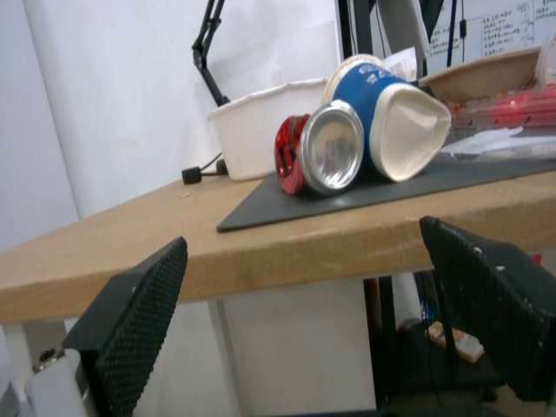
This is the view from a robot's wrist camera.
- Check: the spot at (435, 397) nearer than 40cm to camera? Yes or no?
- No.
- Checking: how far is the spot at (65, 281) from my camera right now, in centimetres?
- 19.9cm.
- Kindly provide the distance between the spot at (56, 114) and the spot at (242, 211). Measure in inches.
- 38.0in.
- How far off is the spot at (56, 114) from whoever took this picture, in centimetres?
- 89.7cm.
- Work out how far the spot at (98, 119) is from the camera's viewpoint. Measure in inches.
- 34.7in.
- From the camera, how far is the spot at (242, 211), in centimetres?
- 25.5cm.
